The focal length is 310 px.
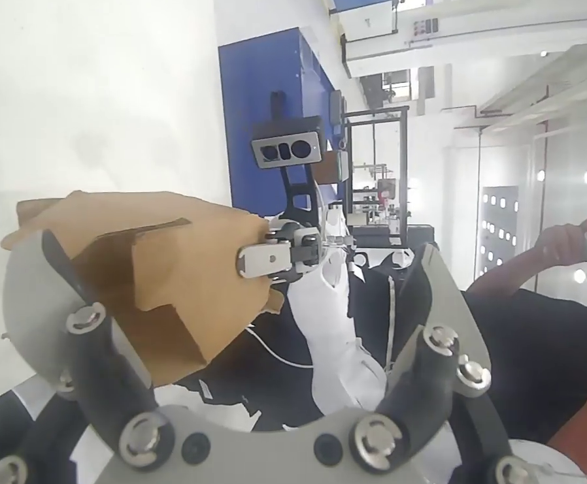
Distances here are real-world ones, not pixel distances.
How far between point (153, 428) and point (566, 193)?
26.696ft

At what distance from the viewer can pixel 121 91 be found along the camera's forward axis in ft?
1.239

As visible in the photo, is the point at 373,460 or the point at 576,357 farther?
the point at 576,357

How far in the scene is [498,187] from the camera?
23.307 ft

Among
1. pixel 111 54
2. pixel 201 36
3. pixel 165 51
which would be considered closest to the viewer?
pixel 111 54

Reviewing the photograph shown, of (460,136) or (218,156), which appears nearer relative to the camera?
(218,156)

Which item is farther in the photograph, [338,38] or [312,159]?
[338,38]

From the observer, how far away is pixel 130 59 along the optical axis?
1.276ft

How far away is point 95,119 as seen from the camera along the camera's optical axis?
0.341 meters

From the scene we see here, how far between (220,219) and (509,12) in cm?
675.4

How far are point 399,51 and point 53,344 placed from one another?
6.688 meters

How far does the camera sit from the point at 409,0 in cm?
537.8

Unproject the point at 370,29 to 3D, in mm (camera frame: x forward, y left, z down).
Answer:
(5416, -1361, -3740)

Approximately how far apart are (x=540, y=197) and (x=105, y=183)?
838.8cm

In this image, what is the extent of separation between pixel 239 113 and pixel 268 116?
0.063 metres

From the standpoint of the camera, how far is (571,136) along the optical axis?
241.51 inches

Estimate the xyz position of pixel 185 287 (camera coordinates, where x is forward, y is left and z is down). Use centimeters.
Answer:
(15.4, 5.5, 2.3)

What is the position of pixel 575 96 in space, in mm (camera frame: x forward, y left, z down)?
(5636, -5109, -2610)

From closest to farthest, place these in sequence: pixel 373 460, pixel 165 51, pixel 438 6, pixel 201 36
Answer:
1. pixel 373 460
2. pixel 165 51
3. pixel 201 36
4. pixel 438 6

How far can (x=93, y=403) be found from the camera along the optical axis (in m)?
0.061

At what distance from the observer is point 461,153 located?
7234 millimetres

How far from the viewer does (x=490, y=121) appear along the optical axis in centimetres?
711.2

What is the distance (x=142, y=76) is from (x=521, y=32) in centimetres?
651.2
